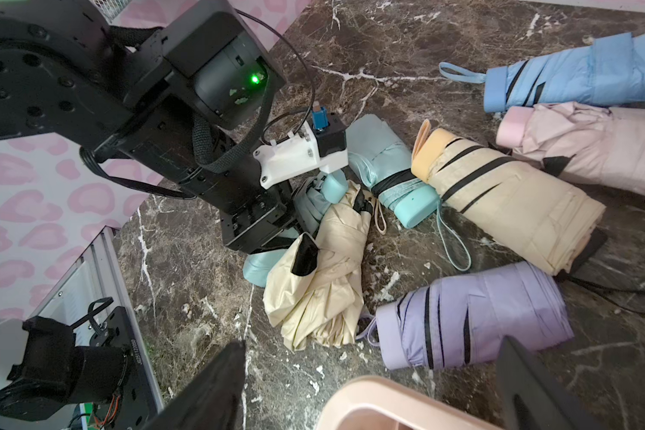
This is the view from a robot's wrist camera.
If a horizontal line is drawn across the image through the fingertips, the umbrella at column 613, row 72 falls above it.
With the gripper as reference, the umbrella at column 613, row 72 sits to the right.
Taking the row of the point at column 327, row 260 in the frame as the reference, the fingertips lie below it.
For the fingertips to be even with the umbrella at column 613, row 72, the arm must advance 23.6 cm.
